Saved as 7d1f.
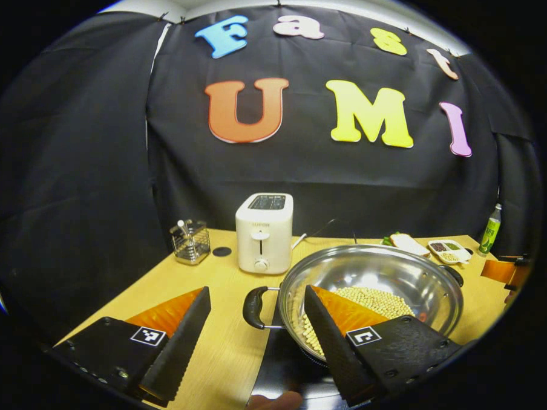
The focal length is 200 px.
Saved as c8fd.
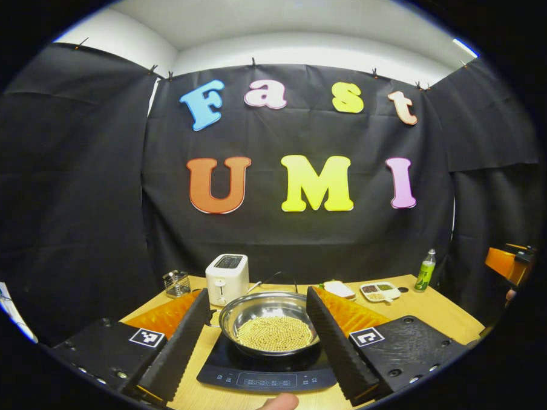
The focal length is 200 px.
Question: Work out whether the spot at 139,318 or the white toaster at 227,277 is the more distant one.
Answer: The white toaster at 227,277.

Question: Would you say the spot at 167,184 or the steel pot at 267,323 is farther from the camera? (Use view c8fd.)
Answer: The spot at 167,184.

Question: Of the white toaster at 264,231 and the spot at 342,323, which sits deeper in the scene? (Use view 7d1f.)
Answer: The white toaster at 264,231.

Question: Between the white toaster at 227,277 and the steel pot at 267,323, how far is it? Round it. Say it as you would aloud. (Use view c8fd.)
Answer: Twenty-one centimetres.

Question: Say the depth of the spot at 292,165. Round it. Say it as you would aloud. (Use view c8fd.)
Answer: Eighty-nine centimetres.

